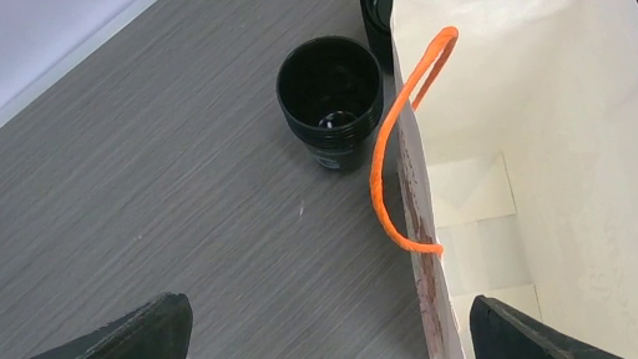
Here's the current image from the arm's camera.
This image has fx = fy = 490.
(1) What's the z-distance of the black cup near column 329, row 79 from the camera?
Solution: I'd estimate 18 inches.
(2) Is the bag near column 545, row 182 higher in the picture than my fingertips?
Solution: Yes.
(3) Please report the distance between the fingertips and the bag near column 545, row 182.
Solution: Close to 12 inches.
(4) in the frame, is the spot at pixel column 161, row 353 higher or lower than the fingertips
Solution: In the frame, the spot at pixel column 161, row 353 appears lower than the fingertips.
